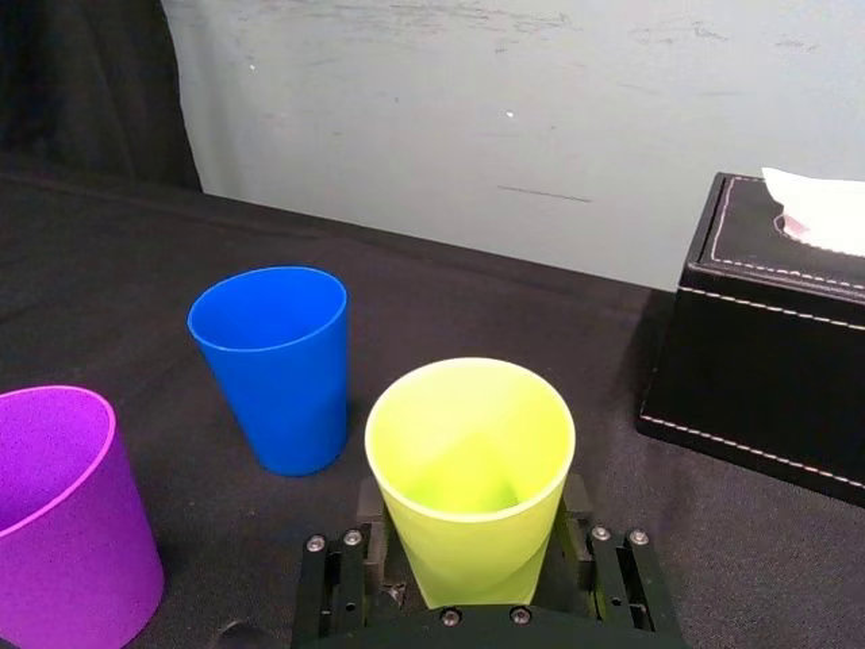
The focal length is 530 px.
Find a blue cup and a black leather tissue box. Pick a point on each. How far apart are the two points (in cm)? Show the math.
Blue cup: pixel (270, 367), depth ~ 19.8 cm
Black leather tissue box: pixel (784, 340), depth ~ 20.8 cm
Gap across the image ~ 19.9 cm
Depth gap = 20.8 - 19.8 = 1.0 cm
Straight-line distance = sqrt(gap across the image**2 + depth gap**2) = sqrt(19.9**2 + 1.0**2) = 19.9 cm
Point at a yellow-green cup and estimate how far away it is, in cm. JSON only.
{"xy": [472, 472], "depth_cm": 18.6}
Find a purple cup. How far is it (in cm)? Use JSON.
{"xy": [61, 522], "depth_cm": 14.1}
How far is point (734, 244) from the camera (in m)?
0.227
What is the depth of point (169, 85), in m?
0.725
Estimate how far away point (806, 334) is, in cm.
20.3
